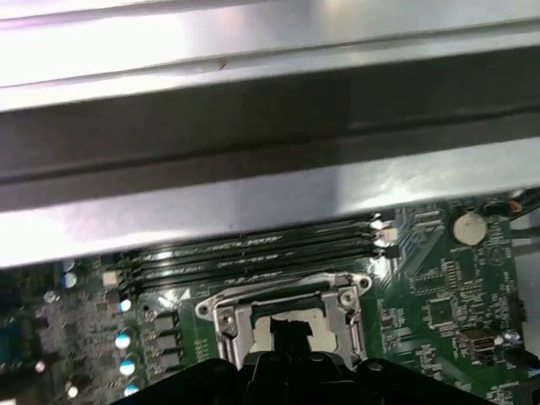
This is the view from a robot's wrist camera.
How much distance lies between the point at (473, 279) and the point at (531, 295), point to point (meters)? Answer in JSON.
Answer: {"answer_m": 0.053}
Please tell me the depth of the point at (416, 291) as seen from the camera. Use meters. Answer in JSON.
Answer: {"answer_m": 0.201}
I'm wondering how far the point at (343, 348) is from the point at (396, 221). Use meters. Answer in JSON.
Answer: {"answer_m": 0.080}
From the viewpoint of this shot, is the point at (531, 295) under 0.4 m away? Answer in JSON.
Answer: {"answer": true}
In the actual world, the point at (345, 257) is how far from the point at (475, 261) (meters)? Answer in JSON.
Answer: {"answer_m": 0.083}
is the point at (473, 279) closer than 0.1 m to the camera
Answer in JSON.
Answer: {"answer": false}
Depth reading at the point at (345, 257) (meters)? Answer in JSON.
Answer: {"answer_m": 0.194}
